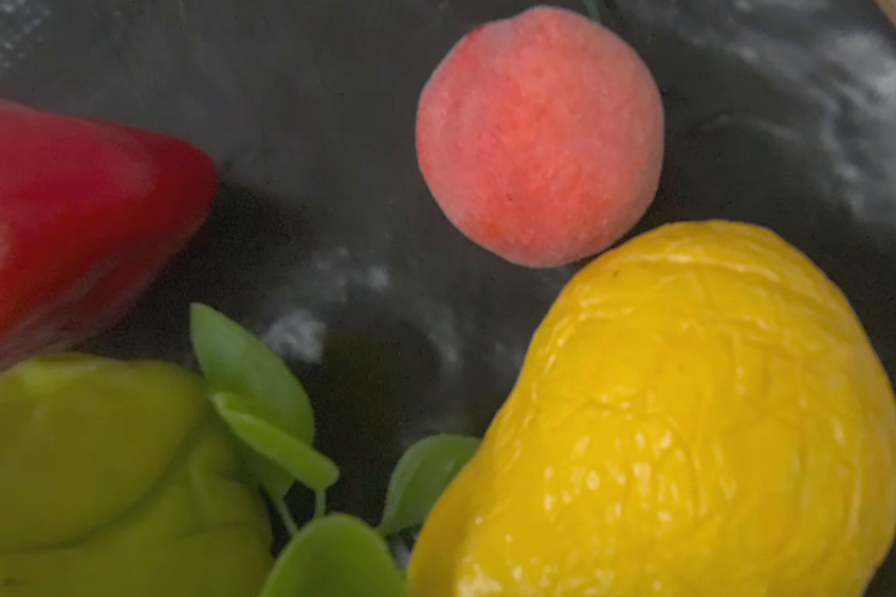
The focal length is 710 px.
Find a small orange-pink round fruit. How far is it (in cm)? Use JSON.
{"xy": [543, 124], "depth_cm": 10.6}
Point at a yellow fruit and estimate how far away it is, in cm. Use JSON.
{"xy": [663, 526], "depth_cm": 8.1}
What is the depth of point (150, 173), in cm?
12.3
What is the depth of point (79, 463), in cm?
9.9
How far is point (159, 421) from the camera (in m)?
0.11
